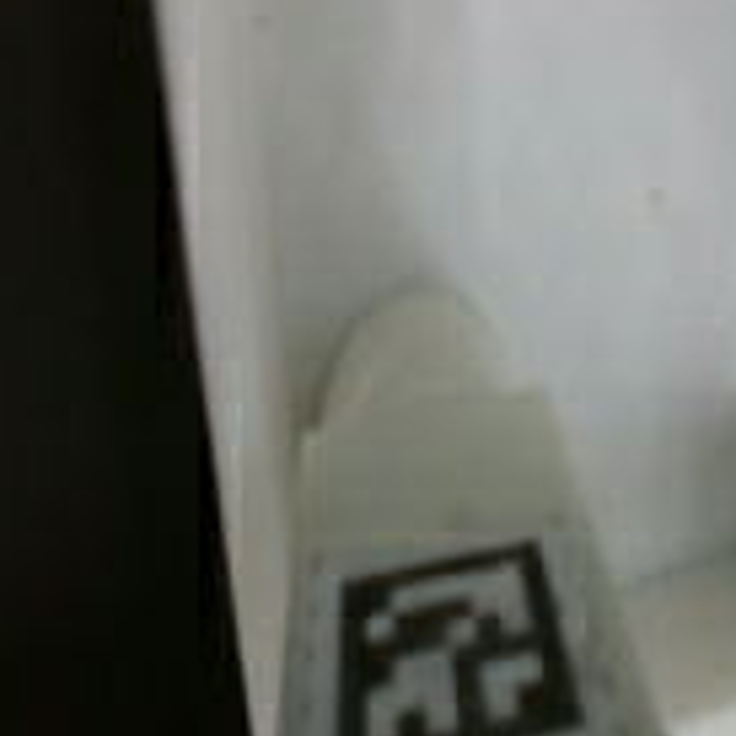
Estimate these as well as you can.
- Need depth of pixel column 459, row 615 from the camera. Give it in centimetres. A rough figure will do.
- Pixel column 459, row 615 sits about 8 centimetres away.
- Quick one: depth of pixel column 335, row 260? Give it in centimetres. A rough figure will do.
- It's 13 centimetres away.
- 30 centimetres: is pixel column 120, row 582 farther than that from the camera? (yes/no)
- No
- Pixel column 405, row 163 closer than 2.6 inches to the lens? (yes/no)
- No
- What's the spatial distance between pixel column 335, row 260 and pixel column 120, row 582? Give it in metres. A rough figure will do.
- Roughly 0.05 metres in a straight line.
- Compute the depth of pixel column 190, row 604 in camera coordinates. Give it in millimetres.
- Somewhere near 142 millimetres.
